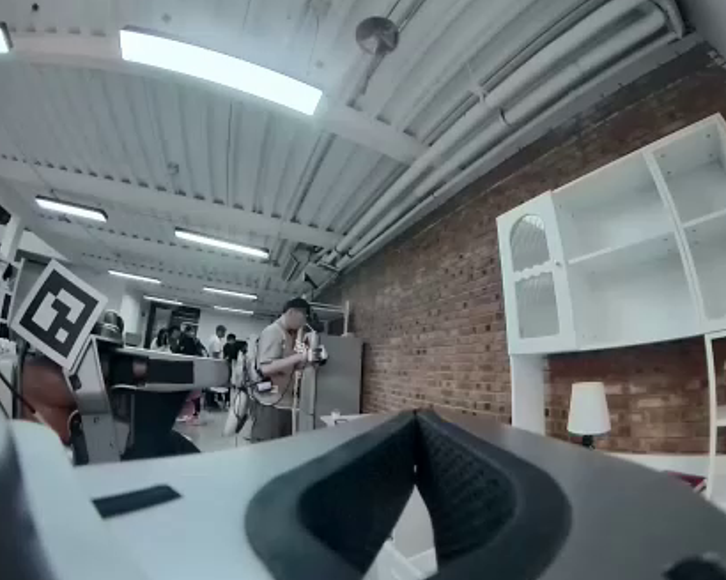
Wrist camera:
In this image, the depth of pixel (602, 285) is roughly 33 inches.
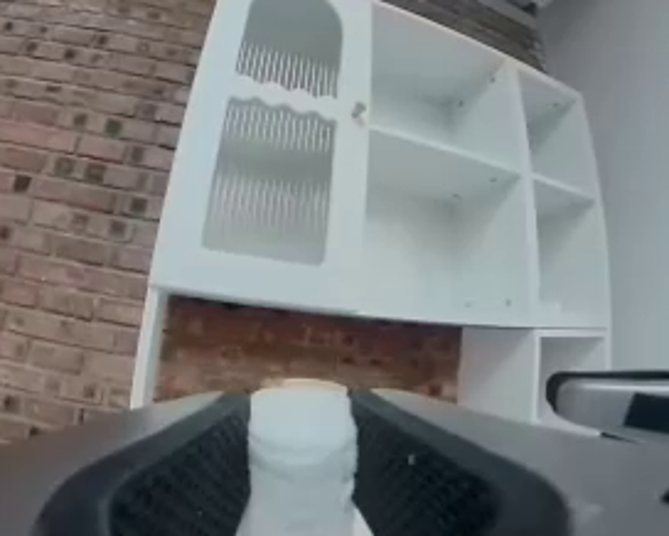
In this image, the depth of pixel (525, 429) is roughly 3 inches.
